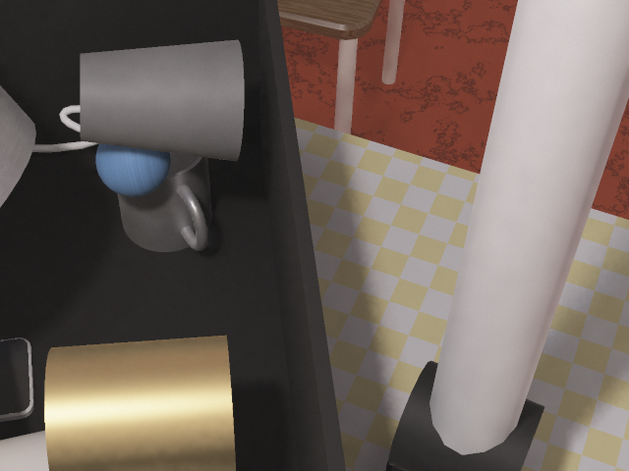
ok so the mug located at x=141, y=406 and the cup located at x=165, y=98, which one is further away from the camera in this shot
the cup
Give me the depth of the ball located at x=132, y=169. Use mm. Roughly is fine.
838 mm
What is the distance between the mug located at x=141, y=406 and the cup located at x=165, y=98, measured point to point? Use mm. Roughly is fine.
233 mm
